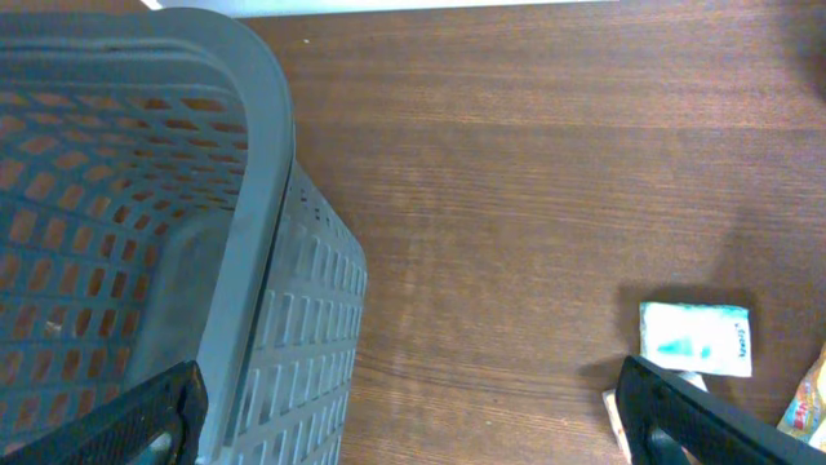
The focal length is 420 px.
Do we move right or left to line up with the grey basket seen at (169, 233)? Tell me briefly.
Answer:
That's left.
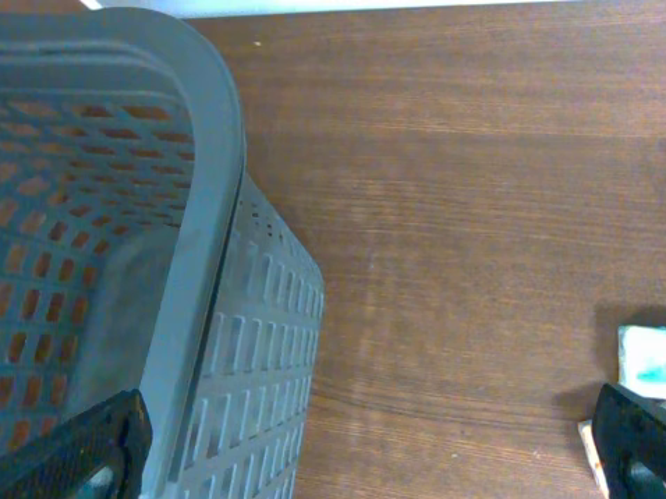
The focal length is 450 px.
Do we move right or left to line up with the grey basket seen at (67, 209)? Tell me briefly.
Answer:
That's left.
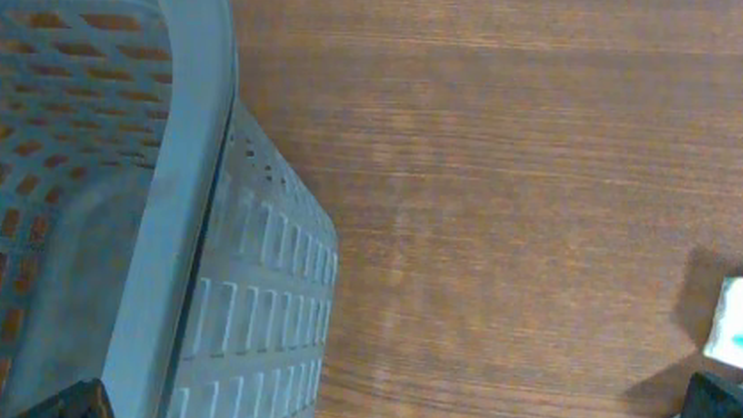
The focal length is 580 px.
Do we move right or left to line up with the grey slatted basket seen at (187, 150)? Tell me briefly.
Answer:
That's left.
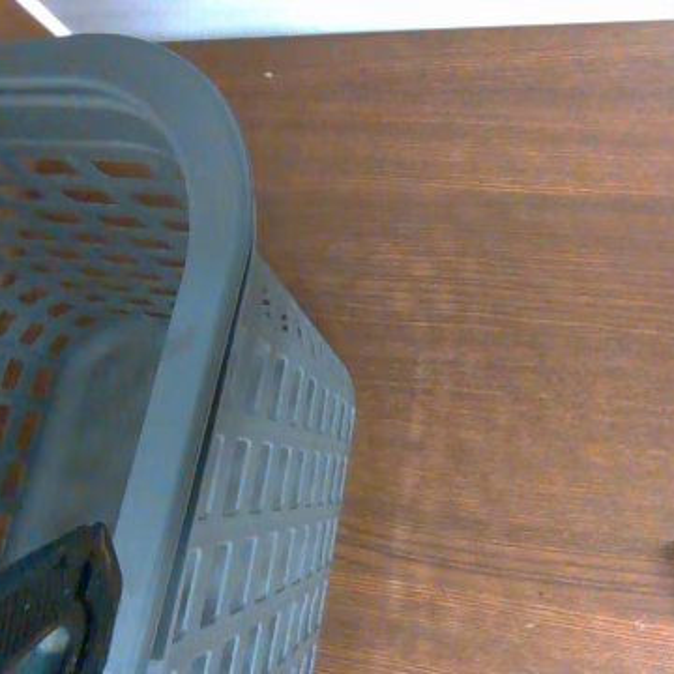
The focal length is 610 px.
Do we move right or left to line up with the basket seen at (205, 244)? Tell me briefly.
Answer:
That's left.
